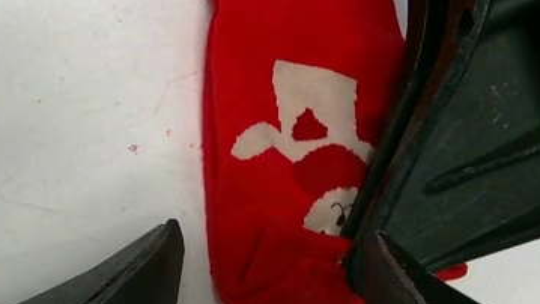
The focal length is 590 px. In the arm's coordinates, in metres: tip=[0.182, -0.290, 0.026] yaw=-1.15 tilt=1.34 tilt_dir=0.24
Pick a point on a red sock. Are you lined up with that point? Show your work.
Red sock: at (304, 45)
Going straight down, the gripper lands at: (236, 252)
Error right in the picture ≈ 0.019 m
Error up in the picture ≈ 0.072 m
Picture right, in the arm's axes = (cos(yaw), sin(yaw)) = (cos(-1.15), sin(-1.15)) = (0.408, -0.913)
Picture up, in the arm's axes = (-sin(yaw), cos(yaw)) = (0.913, 0.408)
Move = error right × picture right + error up × picture up = 0.019 × (0.408, -0.913) + 0.072 × (0.913, 0.408) = (0.073, 0.012) m
New position = tip + move = (0.182, -0.290) + (0.073, 0.012) = (0.255, -0.278) m
Length of the move = √(0.073² + 0.012²) = 0.074 m
Lined up (within 0.02 m)? 0.074 ≥ 0.02, so no
